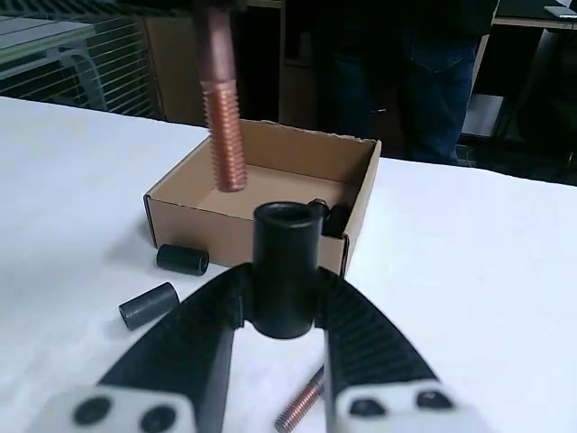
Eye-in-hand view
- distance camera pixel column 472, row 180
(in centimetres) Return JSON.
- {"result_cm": 42.6}
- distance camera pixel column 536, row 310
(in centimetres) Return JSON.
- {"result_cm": 28.6}
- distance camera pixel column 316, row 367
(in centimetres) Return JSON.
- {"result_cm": 24.3}
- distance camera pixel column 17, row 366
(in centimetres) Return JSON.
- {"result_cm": 23.5}
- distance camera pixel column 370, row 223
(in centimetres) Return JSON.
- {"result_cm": 36.3}
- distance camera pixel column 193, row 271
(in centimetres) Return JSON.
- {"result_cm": 29.5}
